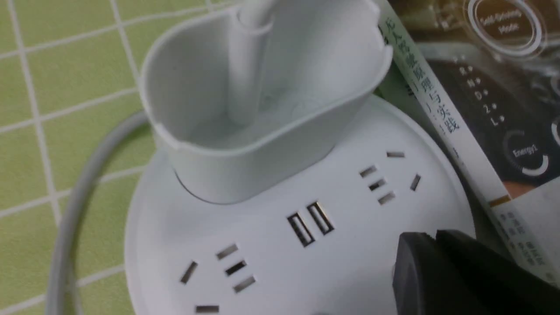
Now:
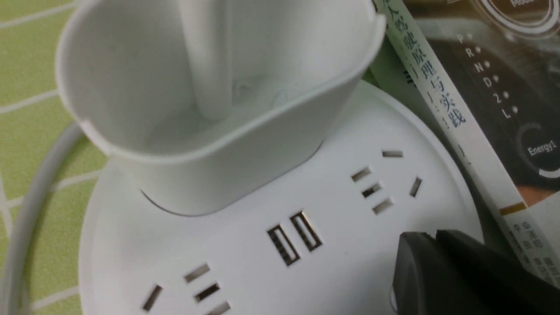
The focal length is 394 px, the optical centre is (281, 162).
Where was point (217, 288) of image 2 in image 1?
[243, 264]
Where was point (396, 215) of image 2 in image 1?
[399, 205]
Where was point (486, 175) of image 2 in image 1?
[477, 174]
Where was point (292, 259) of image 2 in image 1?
[308, 241]
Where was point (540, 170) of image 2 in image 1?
[523, 169]
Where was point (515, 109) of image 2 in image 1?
[502, 118]
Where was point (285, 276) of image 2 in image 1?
[302, 256]
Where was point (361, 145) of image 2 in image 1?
[368, 147]
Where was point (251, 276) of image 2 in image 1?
[274, 255]
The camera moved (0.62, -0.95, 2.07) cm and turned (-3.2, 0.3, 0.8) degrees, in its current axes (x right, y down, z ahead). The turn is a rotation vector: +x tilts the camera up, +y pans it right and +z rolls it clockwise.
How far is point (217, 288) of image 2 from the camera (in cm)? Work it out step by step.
Same point in image 1: (243, 264)
Lens distortion: small
With the camera's turn undone = (243, 264) rotated by (3.2, -0.3, -0.8) degrees = (243, 241)
Disparity in y = 241 - 288 = -47 px
Pixels from centre = 241 - 162 = 79 px
Depth = (focal length × move down - pixels from centre × move ahead) / disparity = (394 × (-0.95) - 79 × 2.07) / (-47) = (-374.3 - 163.53) / (-47) = -537.83 / (-47) = 11.4 cm
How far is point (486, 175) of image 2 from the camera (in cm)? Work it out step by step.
Same point in image 1: (477, 174)
Lens distortion: small
With the camera's turn undone = (477, 174) rotated by (3.2, -0.3, -0.8) degrees = (474, 149)
Disparity in y = 149 - 175 = -26 px
Pixels from centre = 149 - 162 = -13 px
Depth = (focal length × move down - pixels from centre × move ahead) / disparity = (394 × (-0.95) - (-13) × 2.07) / (-26) = (-374.3 - (-26.91)) / (-26) = -347.39 / (-26) = 13.4 cm
